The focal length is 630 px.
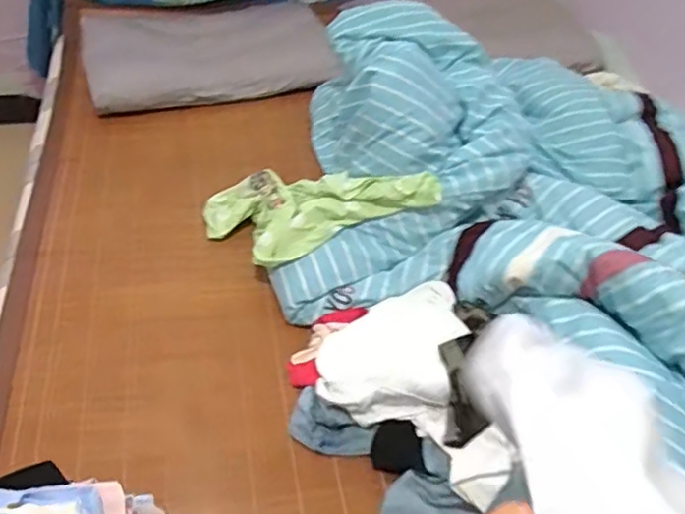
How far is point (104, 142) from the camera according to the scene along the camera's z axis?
58.69 inches

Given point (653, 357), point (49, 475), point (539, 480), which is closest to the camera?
point (539, 480)

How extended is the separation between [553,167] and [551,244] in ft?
0.975

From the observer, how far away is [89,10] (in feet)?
5.998

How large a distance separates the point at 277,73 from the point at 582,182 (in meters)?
0.859

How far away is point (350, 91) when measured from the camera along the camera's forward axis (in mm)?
1242

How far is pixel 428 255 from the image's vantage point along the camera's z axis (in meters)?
1.195

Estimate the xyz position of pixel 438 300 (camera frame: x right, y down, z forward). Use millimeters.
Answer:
(173, 76, 1173)

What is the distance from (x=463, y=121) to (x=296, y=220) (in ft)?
1.294

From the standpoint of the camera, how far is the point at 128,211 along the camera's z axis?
4.371 feet

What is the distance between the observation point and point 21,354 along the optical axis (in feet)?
3.510

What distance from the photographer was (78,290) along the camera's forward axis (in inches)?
46.92

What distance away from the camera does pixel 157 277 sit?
123.8 cm

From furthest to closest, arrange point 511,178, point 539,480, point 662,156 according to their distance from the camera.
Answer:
point 662,156 → point 511,178 → point 539,480

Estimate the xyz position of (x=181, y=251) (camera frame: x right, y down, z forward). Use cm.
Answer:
(-33.8, -1.3, 129.2)

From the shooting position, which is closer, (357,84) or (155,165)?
(357,84)

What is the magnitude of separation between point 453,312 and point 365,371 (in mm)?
197

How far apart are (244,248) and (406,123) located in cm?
42.0

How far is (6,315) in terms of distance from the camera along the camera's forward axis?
3.656 feet

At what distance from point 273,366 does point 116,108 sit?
863 mm

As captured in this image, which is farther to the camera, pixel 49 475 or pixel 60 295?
pixel 60 295

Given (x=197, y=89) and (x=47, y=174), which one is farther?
(x=197, y=89)

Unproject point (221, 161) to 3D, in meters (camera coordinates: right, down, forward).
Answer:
(-0.286, -0.225, 1.452)
